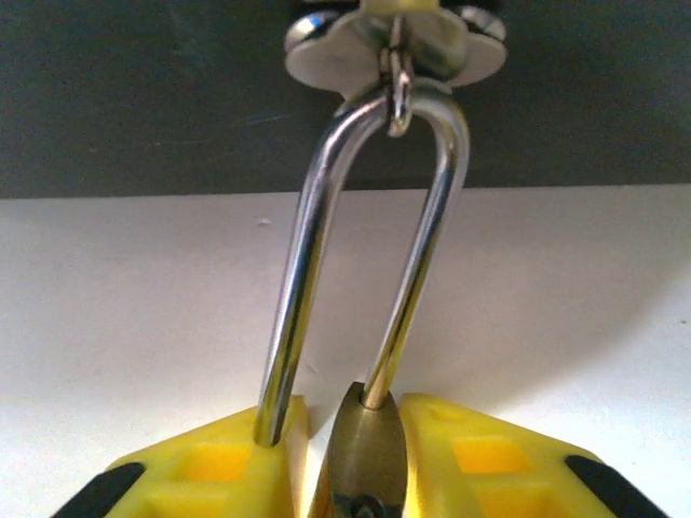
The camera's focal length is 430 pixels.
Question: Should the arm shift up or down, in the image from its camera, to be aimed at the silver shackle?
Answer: Up

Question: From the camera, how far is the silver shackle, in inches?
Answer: About 1.9 inches

